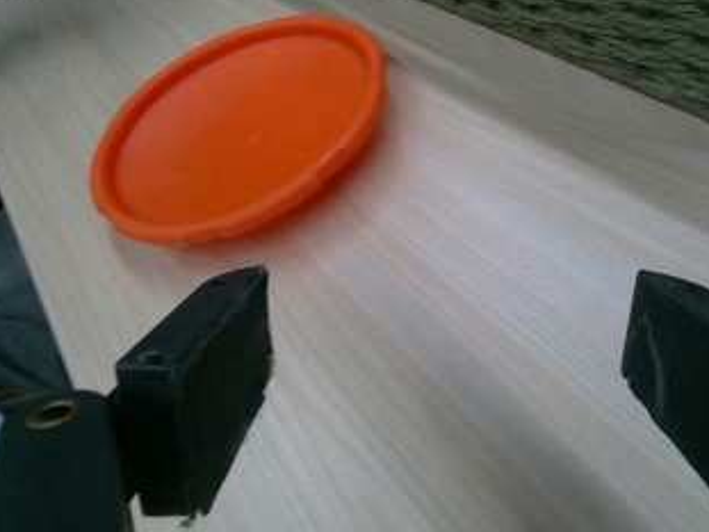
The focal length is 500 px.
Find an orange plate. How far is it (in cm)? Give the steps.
Position in the image: (229, 138)
Opposite edges: (97, 202), (384, 58)
Apparent size = √((384 − 97)² + (202 − 58)²) = 321 px
Physical size ≈ 14.7 cm
Distance from the camera = focal length × physical size ÷ apparent size = 500 × 14.7 ÷ 321 = 22.9 cm
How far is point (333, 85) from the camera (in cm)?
24.3
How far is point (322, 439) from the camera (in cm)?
16.3
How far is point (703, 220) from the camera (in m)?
0.163
